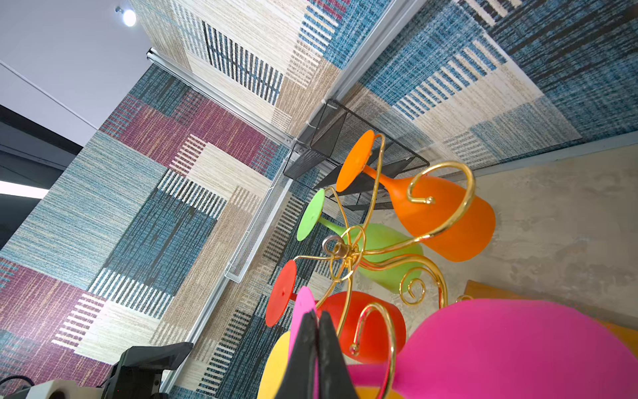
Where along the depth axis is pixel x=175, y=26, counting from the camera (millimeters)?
588 mm
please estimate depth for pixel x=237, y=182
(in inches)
32.2 in
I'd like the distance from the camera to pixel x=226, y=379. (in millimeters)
737 mm
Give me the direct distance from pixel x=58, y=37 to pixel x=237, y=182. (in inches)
74.2 in
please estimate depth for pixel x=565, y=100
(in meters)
0.355 m
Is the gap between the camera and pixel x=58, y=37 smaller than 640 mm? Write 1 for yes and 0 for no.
0
